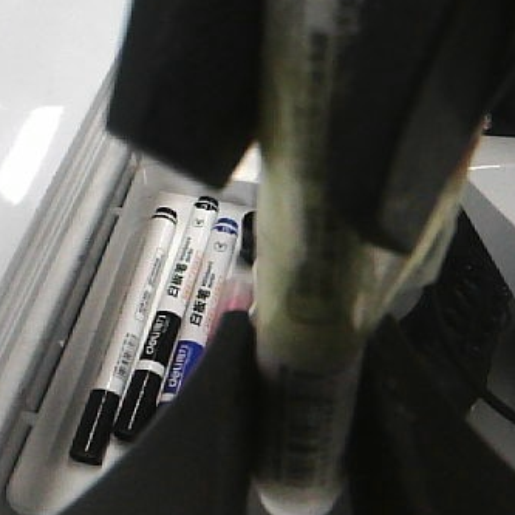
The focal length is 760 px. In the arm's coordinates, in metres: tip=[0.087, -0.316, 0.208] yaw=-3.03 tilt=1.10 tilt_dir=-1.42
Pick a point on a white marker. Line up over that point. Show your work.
White marker: pixel (308, 279)
Spot straight below the gripper: (305, 369)
Gap right in the image ≈ 0.001 m
Gap up in the image ≈ -0.005 m (as if seen from straight overhead; perspective puts the point's pixel above the landing spot)
Image right, in the arm's axes = (cos(yaw), sin(yaw)) = (cos(-3.03), sin(-3.03)) = (-0.994, -0.111)
Image up, in the arm's axes = (-sin(yaw), cos(yaw)) = (0.111, -0.994)
Move = gap right × image right + gap up × image up = 0.001 × (-0.994, -0.111) + (-0.005) × (0.111, -0.994) = (-0.002, 0.005) m
Goal = tip + move = (0.087, -0.316) + (-0.002, 0.005) = (0.085, -0.311) m
Distance to move = √((-0.002)² + 0.005²) = 0.005 m
Lined up before moving (within 0.02 m)? 0.005 < 0.02, so yes
